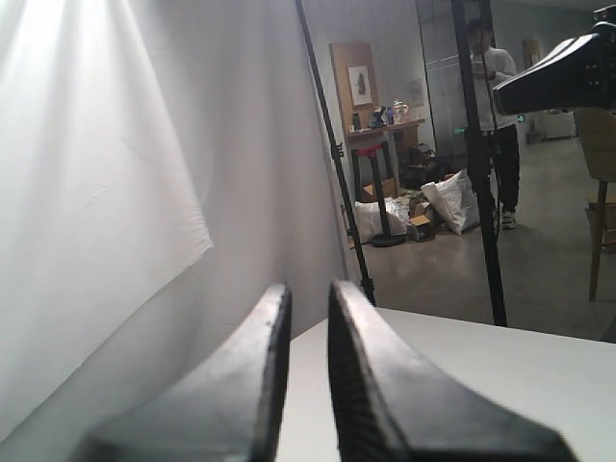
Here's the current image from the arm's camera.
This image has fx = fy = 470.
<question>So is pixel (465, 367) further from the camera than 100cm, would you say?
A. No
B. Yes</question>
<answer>A.</answer>
